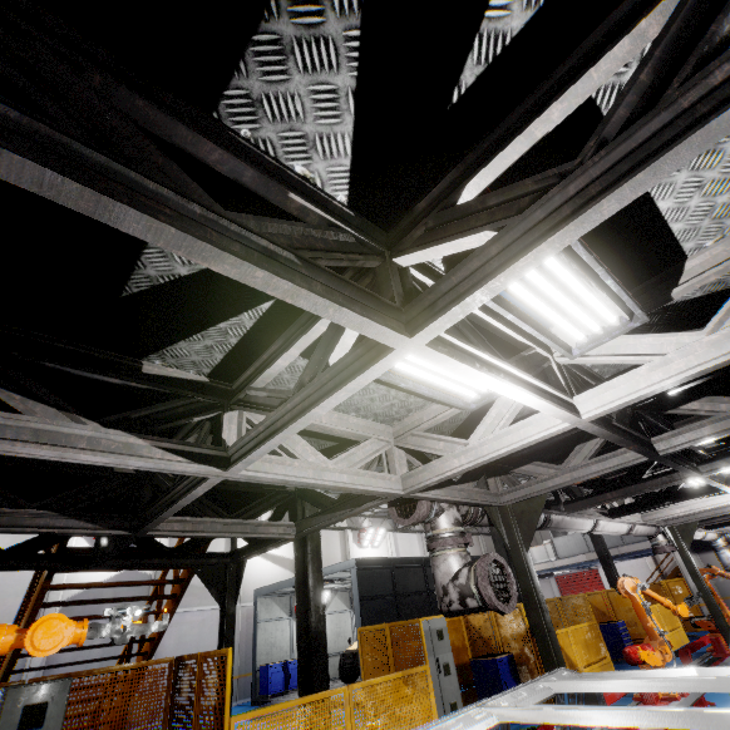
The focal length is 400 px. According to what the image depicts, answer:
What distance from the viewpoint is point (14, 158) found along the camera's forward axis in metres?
1.06

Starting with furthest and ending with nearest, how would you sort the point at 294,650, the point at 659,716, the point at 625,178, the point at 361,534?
the point at 361,534 > the point at 294,650 > the point at 659,716 > the point at 625,178

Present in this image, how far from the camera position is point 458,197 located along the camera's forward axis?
6.64ft

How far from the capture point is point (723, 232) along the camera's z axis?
2.76 meters

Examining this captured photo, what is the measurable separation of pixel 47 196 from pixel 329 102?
3.90ft

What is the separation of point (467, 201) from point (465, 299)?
0.53 meters

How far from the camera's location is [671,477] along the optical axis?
5860 mm

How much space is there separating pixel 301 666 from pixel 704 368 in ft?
26.0

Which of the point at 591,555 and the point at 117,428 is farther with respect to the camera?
the point at 591,555

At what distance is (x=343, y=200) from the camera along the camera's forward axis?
7.17 feet

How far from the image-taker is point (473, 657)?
10.3 metres

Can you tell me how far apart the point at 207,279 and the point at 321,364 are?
893 mm

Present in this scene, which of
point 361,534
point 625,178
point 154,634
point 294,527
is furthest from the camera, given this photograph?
point 361,534

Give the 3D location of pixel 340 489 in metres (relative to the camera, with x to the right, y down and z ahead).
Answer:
(-0.24, 1.22, 3.91)

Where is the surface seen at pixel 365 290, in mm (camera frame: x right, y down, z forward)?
(4, -353, 1902)

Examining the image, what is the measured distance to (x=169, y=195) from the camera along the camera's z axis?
4.48 feet

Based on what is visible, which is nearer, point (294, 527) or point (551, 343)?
point (551, 343)

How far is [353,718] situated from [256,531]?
3.73 meters

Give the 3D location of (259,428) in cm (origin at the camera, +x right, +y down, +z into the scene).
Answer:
(-77, 46, 294)

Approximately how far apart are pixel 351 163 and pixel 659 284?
256cm

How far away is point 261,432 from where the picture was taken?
2949mm

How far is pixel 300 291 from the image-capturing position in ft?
5.24

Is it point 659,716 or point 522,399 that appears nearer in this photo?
point 659,716
